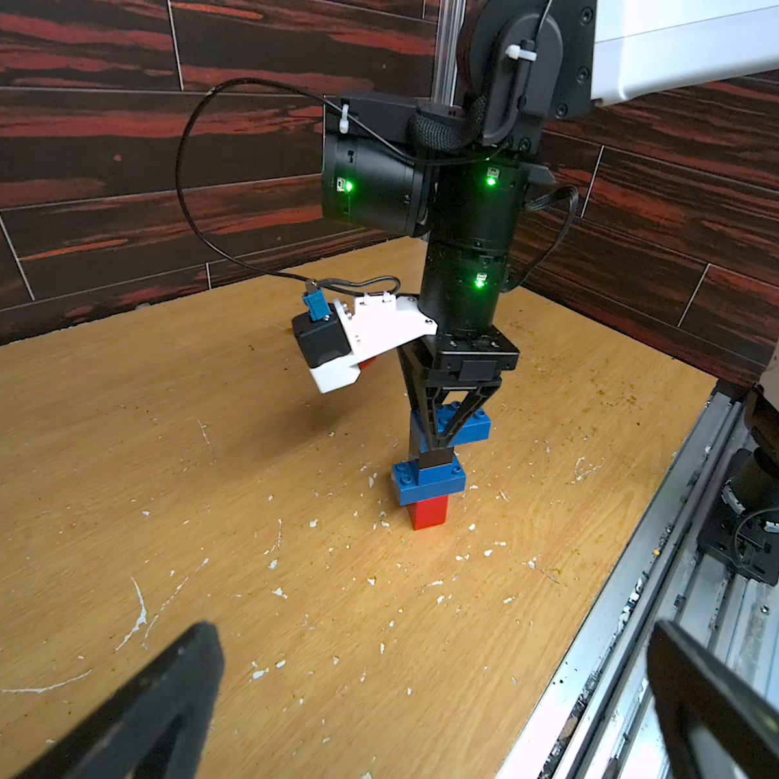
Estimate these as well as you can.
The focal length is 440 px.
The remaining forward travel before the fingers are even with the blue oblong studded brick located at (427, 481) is 9.7 inches.
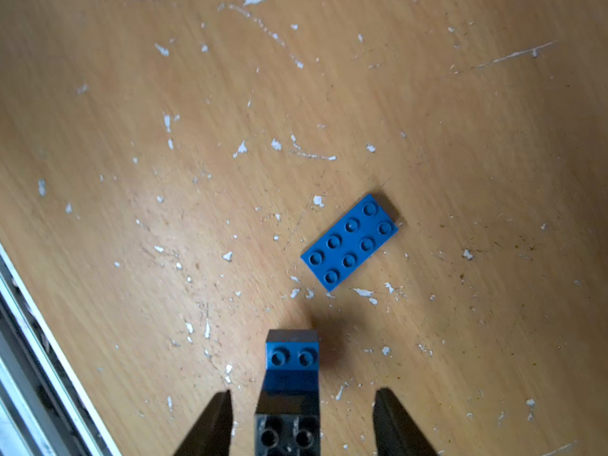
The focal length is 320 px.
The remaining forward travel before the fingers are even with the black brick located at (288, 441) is 1.0 inches.
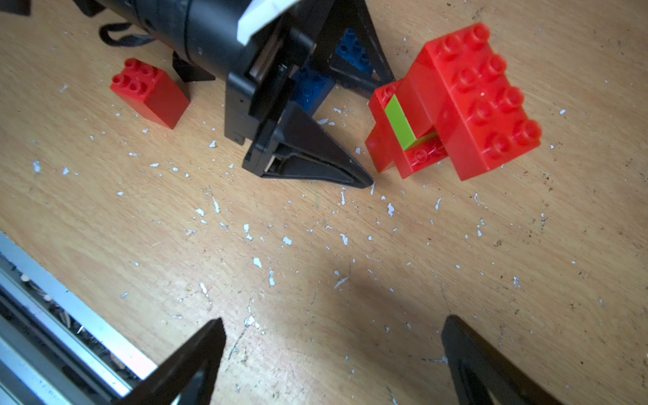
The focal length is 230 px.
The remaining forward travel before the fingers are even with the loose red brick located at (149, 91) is 5.4 inches.
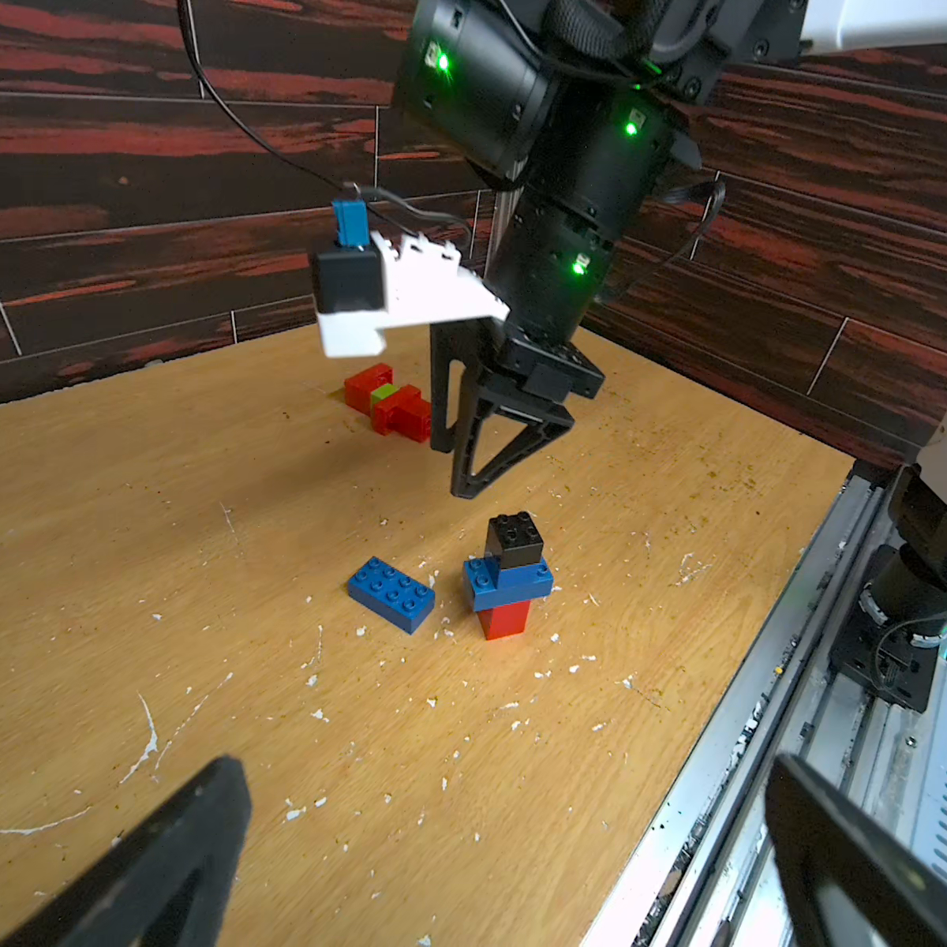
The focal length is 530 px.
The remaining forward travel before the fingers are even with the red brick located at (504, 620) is 10.2 inches.
